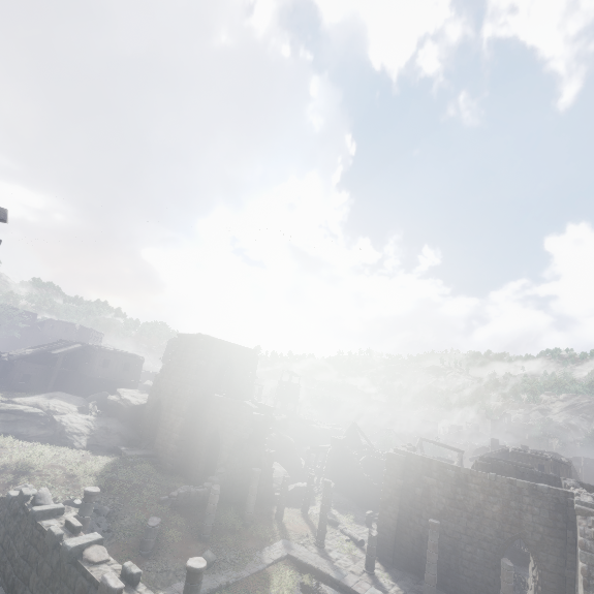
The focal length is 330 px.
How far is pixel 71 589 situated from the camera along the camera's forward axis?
7615 mm

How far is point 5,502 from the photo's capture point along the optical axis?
10.9m

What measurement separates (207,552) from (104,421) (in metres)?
16.2

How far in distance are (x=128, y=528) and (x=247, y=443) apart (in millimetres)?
10798

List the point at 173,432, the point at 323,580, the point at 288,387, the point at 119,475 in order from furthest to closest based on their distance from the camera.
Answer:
the point at 288,387, the point at 173,432, the point at 119,475, the point at 323,580

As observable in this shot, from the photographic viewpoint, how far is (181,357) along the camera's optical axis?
28.5 metres

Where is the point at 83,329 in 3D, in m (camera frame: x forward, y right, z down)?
(65.87, -41.86, 6.71)

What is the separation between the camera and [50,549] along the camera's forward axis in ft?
28.2

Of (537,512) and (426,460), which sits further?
(426,460)

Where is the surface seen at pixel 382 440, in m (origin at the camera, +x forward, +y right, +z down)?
(55.25, 14.72, 24.88)

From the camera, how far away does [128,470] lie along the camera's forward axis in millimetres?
21915

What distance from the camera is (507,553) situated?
2446 cm

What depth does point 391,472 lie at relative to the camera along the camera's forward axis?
2209 centimetres

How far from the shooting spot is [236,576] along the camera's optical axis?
51.3ft

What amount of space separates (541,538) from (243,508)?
18.1 metres

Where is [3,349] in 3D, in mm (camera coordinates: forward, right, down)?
(70882, -61561, 11542)

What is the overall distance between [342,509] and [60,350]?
1291 inches

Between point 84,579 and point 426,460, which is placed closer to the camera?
point 84,579

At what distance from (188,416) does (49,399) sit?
1228cm

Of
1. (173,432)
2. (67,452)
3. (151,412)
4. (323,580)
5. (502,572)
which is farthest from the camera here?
(151,412)

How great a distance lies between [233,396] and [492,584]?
21.3m

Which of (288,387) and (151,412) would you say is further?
(288,387)

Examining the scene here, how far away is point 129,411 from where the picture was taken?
28554 mm
